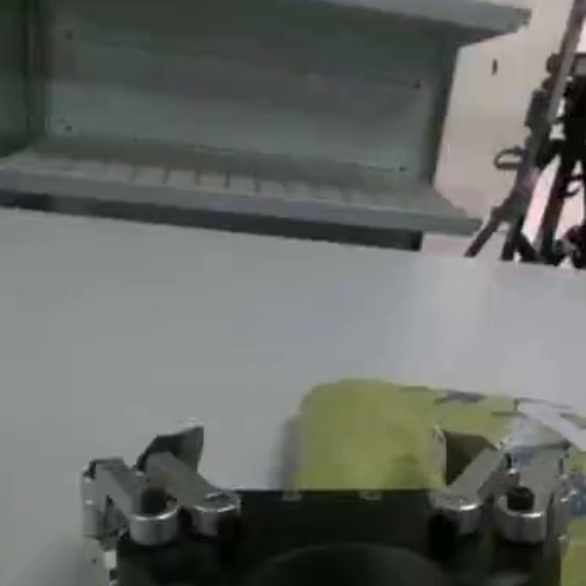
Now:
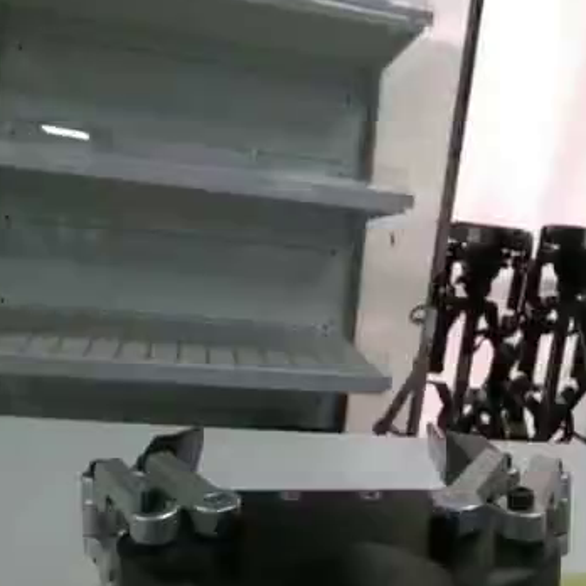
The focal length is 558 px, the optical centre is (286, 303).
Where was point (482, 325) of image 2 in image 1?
[577, 171]
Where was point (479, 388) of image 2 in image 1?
[562, 239]
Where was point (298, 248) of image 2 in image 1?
[380, 79]
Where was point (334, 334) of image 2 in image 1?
[412, 175]
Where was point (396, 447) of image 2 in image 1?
[520, 273]
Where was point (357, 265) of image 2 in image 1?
[443, 101]
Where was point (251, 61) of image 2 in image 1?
out of view
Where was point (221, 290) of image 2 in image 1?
[294, 124]
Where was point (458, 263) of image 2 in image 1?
[559, 101]
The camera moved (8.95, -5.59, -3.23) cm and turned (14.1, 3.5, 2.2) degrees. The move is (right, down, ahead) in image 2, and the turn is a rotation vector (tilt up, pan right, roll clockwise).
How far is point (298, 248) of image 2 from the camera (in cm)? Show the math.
Same point in image 1: (380, 79)
Lens distortion: small
Without the rotation = (380, 79) rotated by (-14.1, -3.5, -2.2) degrees = (335, 225)
Parallax in x = 335 - 298 = 37 px
Pixels from centre = 335 - 286 = 49 px
Depth = (focal length * move right - pixels from centre * move ahead) / parallax = (558 * 8.95 - 49 * (-3.23)) / 37 = (4994.1 - (-158.27)) / 37 = 5152.37 / 37 = 139.3 cm
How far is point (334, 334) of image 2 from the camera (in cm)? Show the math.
Same point in image 1: (412, 175)
Lens distortion: small
Without the rotation = (412, 175) rotated by (-14.1, -3.5, -2.2) degrees = (371, 311)
Parallax in x = 371 - 334 = 37 px
Pixels from centre = 371 - 286 = 85 px
Depth = (focal length * move right - pixels from centre * move ahead) / parallax = (558 * 8.95 - 85 * (-3.23)) / 37 = (4994.1 - (-274.55)) / 37 = 5268.65 / 37 = 142.4 cm
